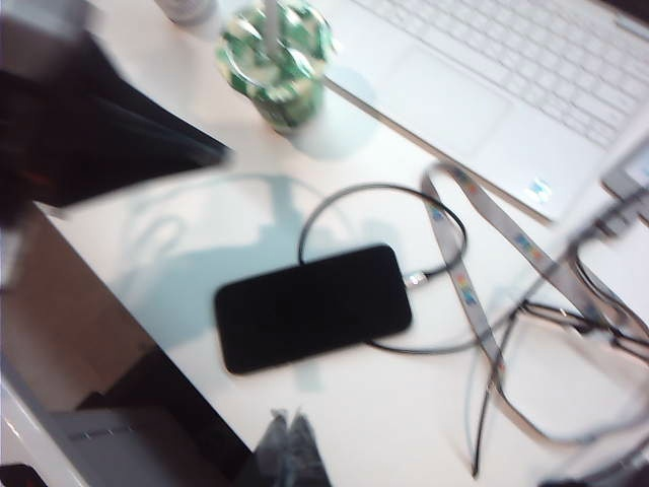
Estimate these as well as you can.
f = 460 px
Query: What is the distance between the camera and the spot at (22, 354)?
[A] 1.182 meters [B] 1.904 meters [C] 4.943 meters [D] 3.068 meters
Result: [A]
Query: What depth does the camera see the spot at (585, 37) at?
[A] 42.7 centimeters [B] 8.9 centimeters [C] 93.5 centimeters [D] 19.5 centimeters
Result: [A]
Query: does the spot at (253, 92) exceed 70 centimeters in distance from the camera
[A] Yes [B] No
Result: [B]
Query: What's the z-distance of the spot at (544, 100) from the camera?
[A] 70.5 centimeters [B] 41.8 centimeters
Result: [B]
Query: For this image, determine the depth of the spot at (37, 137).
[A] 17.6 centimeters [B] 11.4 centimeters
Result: [A]
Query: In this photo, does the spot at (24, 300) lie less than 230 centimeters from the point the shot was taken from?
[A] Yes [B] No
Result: [A]
